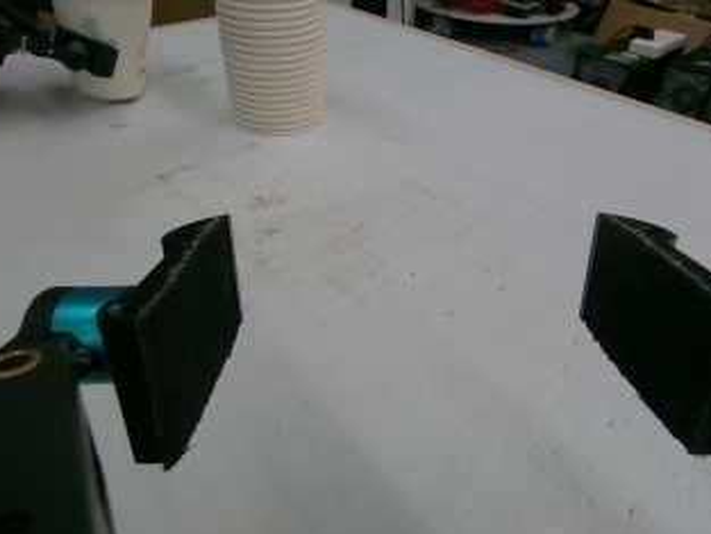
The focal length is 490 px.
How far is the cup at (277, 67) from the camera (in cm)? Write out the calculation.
Physical size ≈ 6.9 cm
Endpoints: (226, 67), (323, 67)
Size in the image = 323 − 226 = 97 px
Depth = focal length × physical size ÷ size in the image = 490 × 6.9 ÷ 97 = 34.9 cm
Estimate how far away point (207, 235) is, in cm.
9.9
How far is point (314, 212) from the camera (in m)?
0.29
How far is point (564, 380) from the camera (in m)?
0.20
